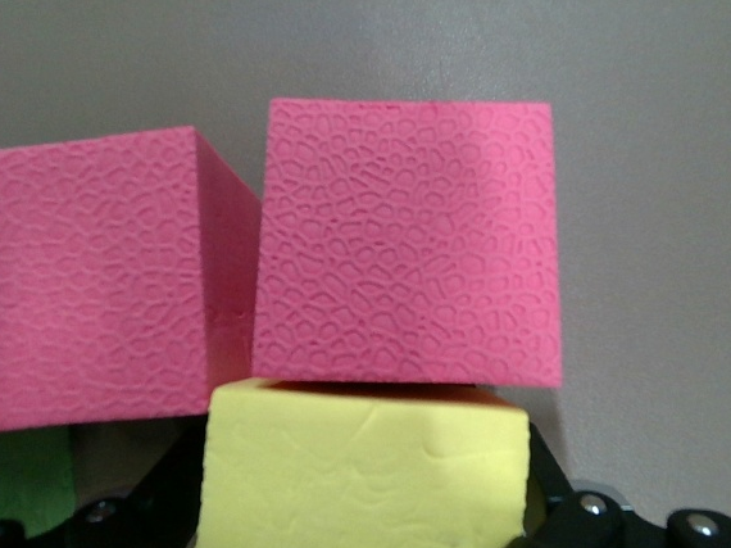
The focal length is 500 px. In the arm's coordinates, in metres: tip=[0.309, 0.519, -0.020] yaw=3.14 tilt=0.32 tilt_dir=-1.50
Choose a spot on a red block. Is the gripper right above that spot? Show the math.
Red block: pixel (412, 241)
Where the gripper would land: (362, 436)
Offset right in the image ≈ 0.017 m
Offset up in the image ≈ 0.049 m
Image right, in the arm's axes = (cos(yaw), sin(yaw)) = (cos(3.14), sin(3.14)) = (-1.000, 0.002)
Image up, in the arm's axes = (-sin(yaw), cos(yaw)) = (-0.002, -1.000)
Move = offset right · image right + offset up · image up = 0.017 · (-1.000, 0.002) + 0.049 · (-0.002, -1.000) = (-0.017, -0.049) m
Target = tip + move = (0.309, 0.519) + (-0.017, -0.049) = (0.292, 0.470) m
Distance to move = √((-0.017)² + (-0.049)²) = 0.052 m
Lined up (within 0.02 m)? 0.052 ≥ 0.02, so no
